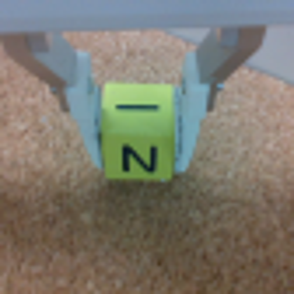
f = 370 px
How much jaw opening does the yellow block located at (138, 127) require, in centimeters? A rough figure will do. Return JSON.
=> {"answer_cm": 3}
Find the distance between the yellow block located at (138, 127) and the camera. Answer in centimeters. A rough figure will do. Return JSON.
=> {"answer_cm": 17}
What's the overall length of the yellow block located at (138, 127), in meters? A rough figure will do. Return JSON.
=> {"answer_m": 0.05}
